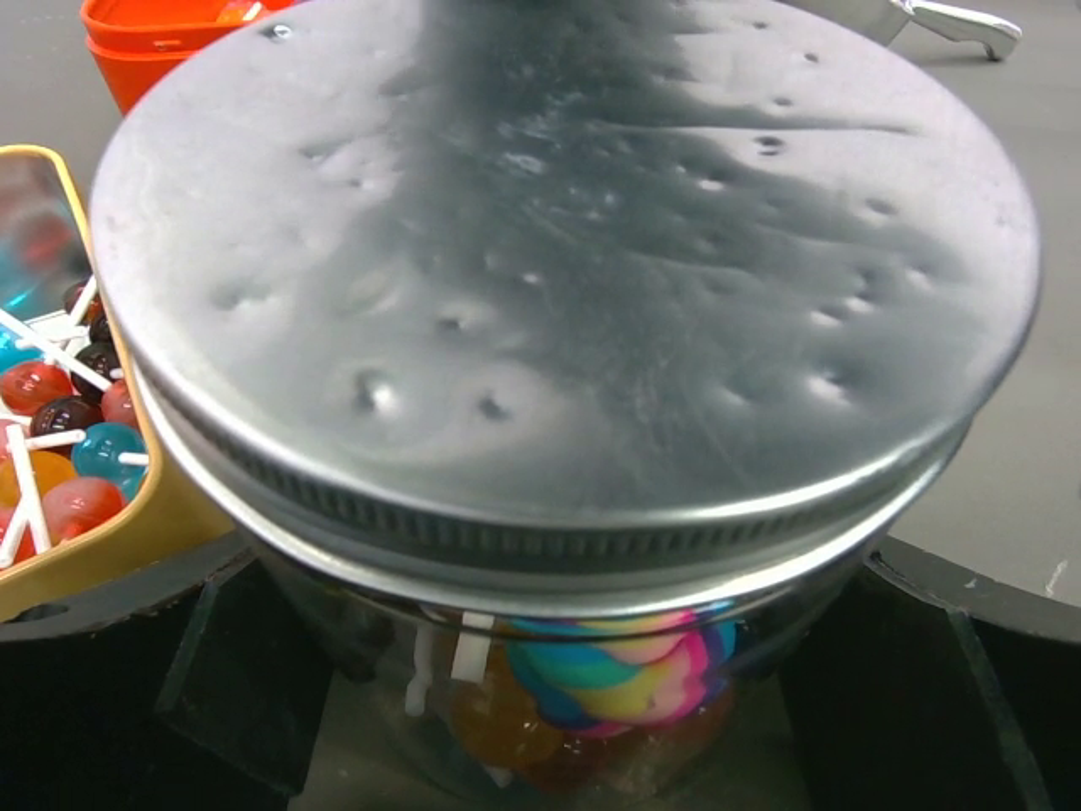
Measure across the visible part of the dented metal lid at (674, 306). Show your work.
Real size: about 7.1 cm
Opposite edges: (112, 306), (1032, 306)
Size in the image = 1032 - 112 = 920 px
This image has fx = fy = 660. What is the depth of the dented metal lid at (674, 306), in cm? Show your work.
Distance = focal length * real size / size in the image = 660 * 7.1 / 920 = 5.1 cm
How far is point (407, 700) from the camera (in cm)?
7.8
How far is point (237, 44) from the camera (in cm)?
6.9
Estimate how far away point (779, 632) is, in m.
0.07
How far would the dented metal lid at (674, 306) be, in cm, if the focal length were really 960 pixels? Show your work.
Distance = focal length * real size / size in the image = 960 * 7.1 / 920 = 7.4 cm
